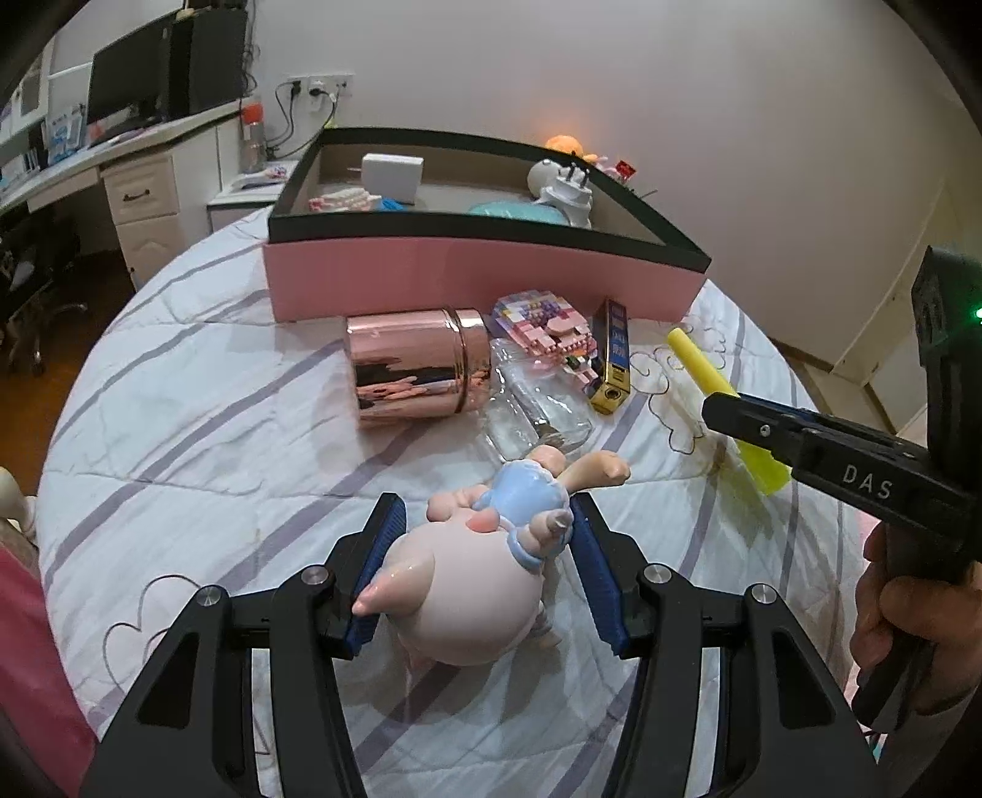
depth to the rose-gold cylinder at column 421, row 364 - 13 centimetres
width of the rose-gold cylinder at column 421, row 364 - 5 centimetres
